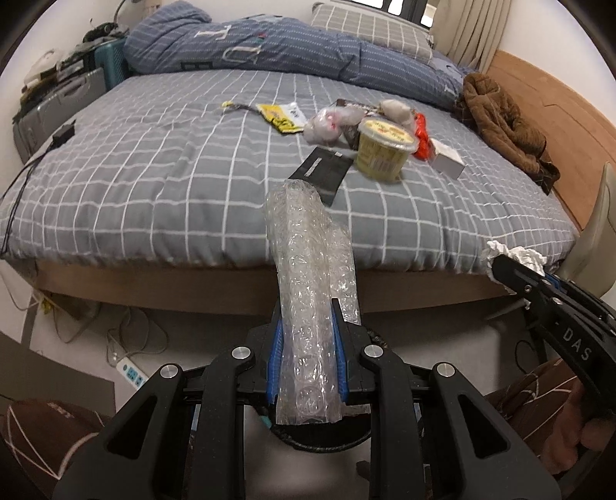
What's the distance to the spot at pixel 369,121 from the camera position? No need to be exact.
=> 291 millimetres
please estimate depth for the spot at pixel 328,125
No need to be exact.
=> 333 millimetres
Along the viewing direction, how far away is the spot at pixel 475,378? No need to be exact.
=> 644 millimetres
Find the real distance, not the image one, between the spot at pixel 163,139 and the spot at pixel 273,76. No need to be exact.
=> 599 millimetres
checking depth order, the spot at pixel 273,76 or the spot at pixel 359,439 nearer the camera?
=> the spot at pixel 359,439
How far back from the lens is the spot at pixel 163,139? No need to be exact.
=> 309 millimetres
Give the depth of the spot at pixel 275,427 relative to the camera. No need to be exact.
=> 323 millimetres
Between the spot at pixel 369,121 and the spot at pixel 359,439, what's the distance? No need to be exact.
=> 528 millimetres
